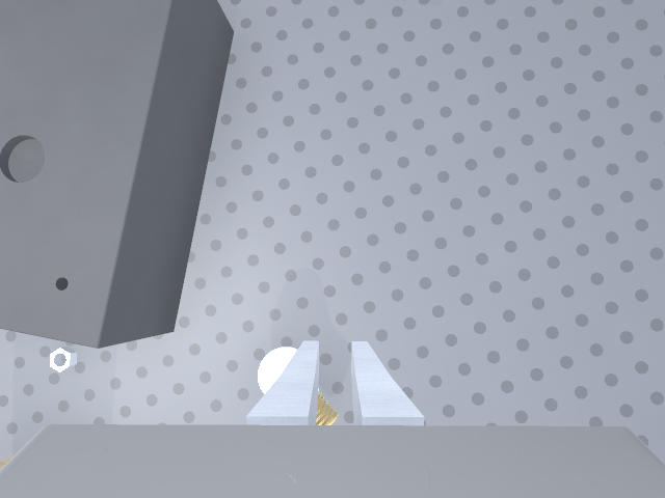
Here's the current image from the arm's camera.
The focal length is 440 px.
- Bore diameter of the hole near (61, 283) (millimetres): 6
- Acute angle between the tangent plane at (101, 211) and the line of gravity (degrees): 90
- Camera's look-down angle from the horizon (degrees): 83
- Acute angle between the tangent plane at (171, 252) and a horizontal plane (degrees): 90
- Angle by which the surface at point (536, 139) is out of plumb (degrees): 90
